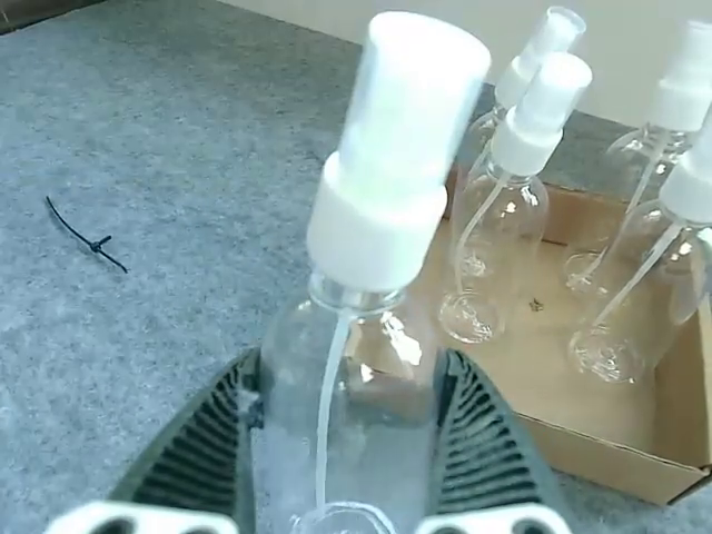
**How much distance separates the camera from point (184, 244)? A rough figure will do. Spell it out.**
thirteen inches

**How much distance separates the camera from point (36, 81)? A rough figure will do. Spell it out.**
nineteen inches

**How much distance separates the camera from point (191, 448)? A rough figure will do. Spell it out.**
four inches

**How much distance separates the camera from point (306, 147)? A rough figure will do. Spell it out.**
sixteen inches

**How much distance separates the camera from point (579, 305)? A rough figure will do. Spell it out.**
eleven inches

**How much distance separates the camera from point (393, 307)? A rough figure will do. Spell it out.**
four inches

**Estimate the camera's range to point (225, 40). A rough figure will do. Spell it out.**
twenty-one inches

